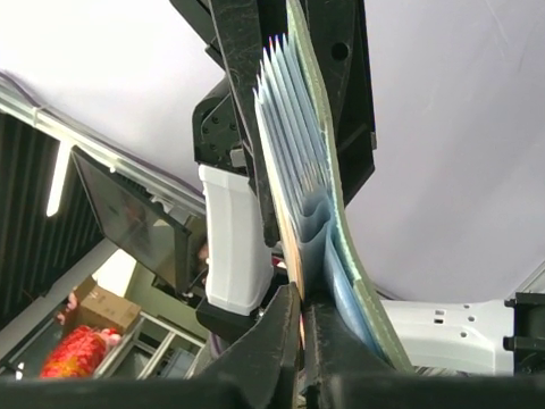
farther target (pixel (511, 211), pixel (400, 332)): pixel (511, 211)
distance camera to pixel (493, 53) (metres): 0.607
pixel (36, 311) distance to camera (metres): 4.350
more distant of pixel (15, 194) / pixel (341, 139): pixel (15, 194)
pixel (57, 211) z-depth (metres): 4.163
